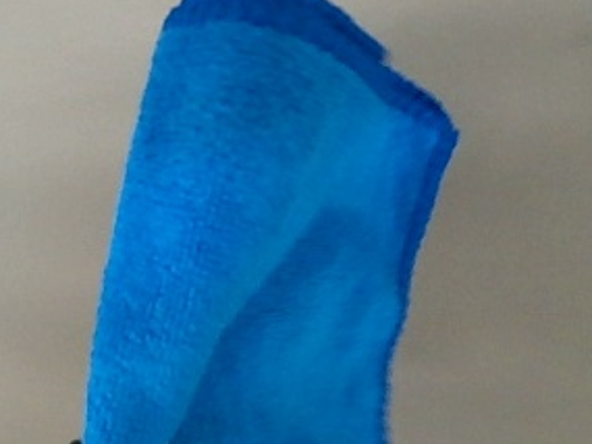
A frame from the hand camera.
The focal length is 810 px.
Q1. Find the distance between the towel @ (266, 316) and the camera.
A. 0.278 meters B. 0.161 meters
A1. B.

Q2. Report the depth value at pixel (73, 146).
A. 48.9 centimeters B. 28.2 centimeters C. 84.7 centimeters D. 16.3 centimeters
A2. A.

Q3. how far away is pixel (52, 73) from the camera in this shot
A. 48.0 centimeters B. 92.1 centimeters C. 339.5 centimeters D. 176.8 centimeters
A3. A.

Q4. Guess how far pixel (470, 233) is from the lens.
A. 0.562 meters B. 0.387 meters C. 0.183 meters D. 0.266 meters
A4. B.

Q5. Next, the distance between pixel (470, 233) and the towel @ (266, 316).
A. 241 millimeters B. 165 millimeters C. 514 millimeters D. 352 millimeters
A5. A.

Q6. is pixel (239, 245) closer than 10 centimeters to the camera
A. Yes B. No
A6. B.

